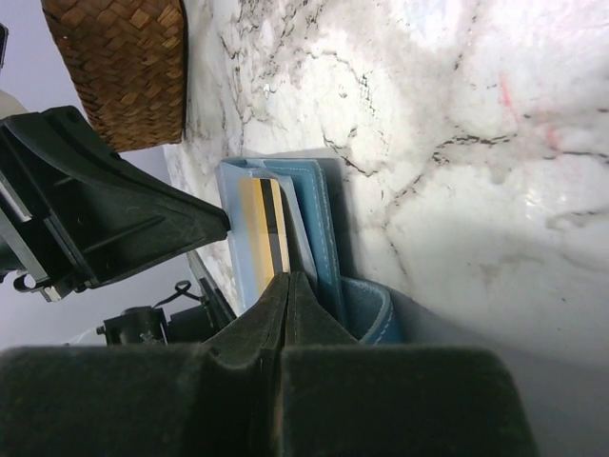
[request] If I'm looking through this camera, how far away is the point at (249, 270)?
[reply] Approximately 0.210 m
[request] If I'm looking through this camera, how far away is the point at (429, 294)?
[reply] Approximately 0.095 m
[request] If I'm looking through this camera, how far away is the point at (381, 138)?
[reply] Approximately 0.096 m
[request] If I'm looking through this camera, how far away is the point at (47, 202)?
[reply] Approximately 0.192 m
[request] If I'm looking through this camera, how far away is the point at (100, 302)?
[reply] Approximately 0.748 m
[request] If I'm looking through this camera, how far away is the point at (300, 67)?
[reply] Approximately 0.125 m
